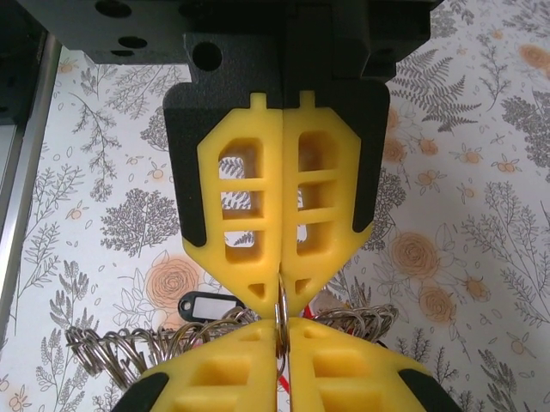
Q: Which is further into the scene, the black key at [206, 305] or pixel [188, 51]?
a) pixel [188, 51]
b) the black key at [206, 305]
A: b
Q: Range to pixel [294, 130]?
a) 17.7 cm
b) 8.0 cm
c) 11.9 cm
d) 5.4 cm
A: b
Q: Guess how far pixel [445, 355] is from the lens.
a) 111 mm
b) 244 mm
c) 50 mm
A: b
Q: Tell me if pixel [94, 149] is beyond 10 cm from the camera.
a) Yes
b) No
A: a
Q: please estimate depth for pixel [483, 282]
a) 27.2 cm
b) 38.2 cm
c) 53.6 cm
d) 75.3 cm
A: a
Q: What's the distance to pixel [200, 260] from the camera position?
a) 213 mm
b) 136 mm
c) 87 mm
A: c
